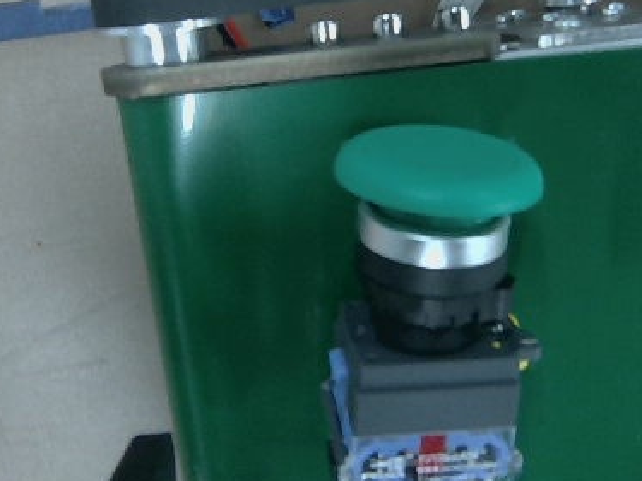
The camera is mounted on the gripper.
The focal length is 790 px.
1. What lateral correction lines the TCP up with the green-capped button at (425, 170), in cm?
Right by 0.3 centimeters.
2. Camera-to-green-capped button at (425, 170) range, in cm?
Roughly 16.2 centimeters.
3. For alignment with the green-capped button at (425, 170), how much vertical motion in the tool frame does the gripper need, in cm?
Up by 5.6 centimeters.
